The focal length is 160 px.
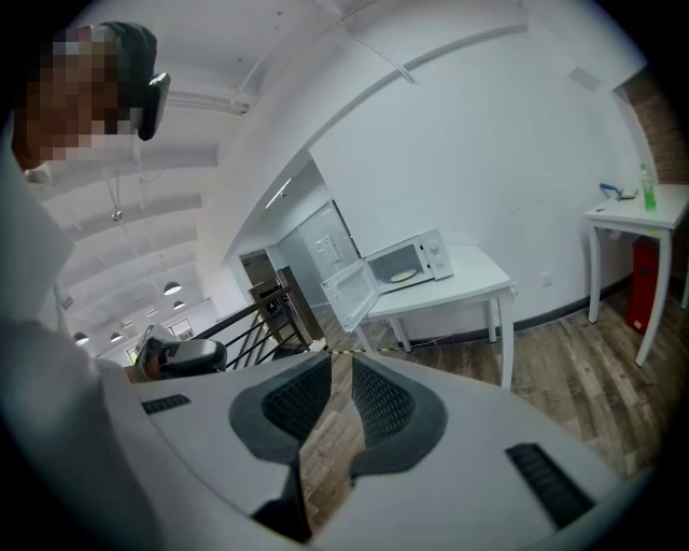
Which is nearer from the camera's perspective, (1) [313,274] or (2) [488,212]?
(2) [488,212]

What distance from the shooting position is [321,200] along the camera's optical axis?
12.318ft

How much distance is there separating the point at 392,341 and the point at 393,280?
1.117 m

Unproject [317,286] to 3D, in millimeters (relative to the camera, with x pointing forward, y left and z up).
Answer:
(4867, 780, -344)

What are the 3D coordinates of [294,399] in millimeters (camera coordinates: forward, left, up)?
(73, 26, -66)

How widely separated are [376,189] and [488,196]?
0.791 m

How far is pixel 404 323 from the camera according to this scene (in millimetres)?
1423

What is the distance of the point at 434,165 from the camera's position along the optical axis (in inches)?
35.15

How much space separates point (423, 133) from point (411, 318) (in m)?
1.445

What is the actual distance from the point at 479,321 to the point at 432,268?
2.639ft

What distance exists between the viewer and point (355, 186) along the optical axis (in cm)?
123.8

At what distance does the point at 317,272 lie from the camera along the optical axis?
4679 millimetres

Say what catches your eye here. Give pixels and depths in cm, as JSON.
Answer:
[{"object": "black railing", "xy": [243, 314], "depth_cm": 167.9}, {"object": "open microwave", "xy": [433, 253], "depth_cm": 73.4}, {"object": "table", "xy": [474, 279], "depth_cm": 60.1}]

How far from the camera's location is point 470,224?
905 millimetres

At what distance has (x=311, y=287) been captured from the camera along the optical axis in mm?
5002

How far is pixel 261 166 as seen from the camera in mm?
1654

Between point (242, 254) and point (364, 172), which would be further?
point (242, 254)

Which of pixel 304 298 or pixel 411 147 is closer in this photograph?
pixel 411 147
